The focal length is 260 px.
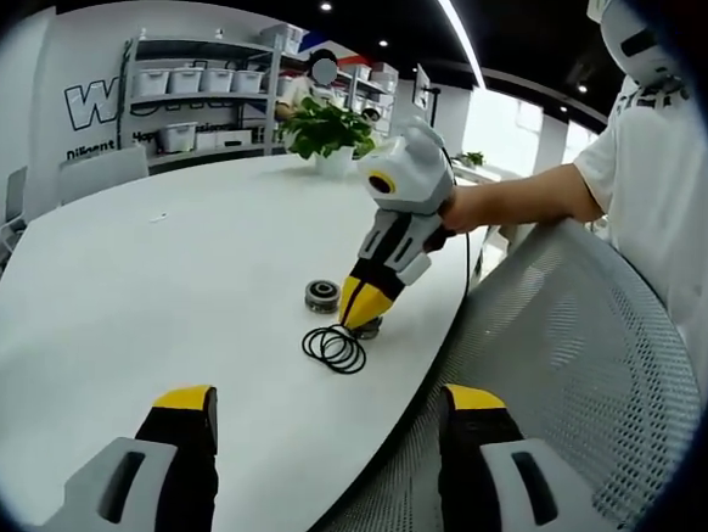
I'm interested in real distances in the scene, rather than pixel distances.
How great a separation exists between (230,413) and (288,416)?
48mm

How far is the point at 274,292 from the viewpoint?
1.006ft

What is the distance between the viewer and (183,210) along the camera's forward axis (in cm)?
50.3

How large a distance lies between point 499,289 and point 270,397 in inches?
11.95

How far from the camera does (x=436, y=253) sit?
0.478 m

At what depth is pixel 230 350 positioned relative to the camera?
8.62 inches

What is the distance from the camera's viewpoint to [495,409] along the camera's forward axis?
0.263 ft

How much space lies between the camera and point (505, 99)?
392.7 cm

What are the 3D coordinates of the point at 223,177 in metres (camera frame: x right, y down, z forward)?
(-0.469, -0.327, 0.809)

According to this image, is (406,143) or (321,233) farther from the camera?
(321,233)

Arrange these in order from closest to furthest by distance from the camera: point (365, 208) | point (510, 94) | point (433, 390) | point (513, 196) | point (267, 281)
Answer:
1. point (433, 390)
2. point (513, 196)
3. point (267, 281)
4. point (365, 208)
5. point (510, 94)

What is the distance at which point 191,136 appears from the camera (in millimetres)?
1813

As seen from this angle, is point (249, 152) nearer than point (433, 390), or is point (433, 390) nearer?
point (433, 390)

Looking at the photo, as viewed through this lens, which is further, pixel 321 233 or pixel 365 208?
pixel 365 208

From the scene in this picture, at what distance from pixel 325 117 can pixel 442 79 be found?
5.494 m

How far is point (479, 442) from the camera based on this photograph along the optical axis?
0.207ft

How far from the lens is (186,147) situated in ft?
6.010

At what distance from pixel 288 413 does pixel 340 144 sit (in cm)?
87.3

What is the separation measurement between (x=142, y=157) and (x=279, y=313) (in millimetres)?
1118

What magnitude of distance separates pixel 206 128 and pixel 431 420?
312.0cm

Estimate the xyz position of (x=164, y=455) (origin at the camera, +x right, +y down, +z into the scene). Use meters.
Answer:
(-0.054, 0.055, 0.043)

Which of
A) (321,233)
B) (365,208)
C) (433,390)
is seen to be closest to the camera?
(433,390)

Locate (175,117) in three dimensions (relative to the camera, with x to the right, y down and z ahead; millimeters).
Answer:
(-1789, -1549, 1836)
